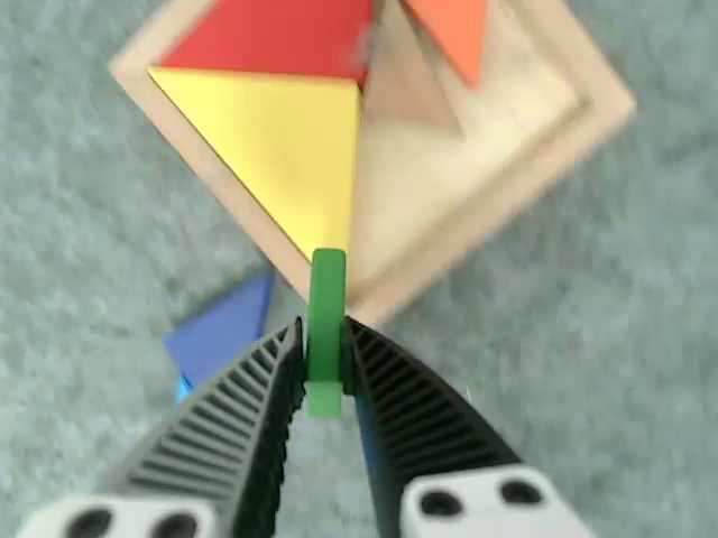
What is the range offset of the spot at pixel (90, 455) behind the spot at pixel (293, 63)? Measure in inches. Number only.
Answer: 1.8
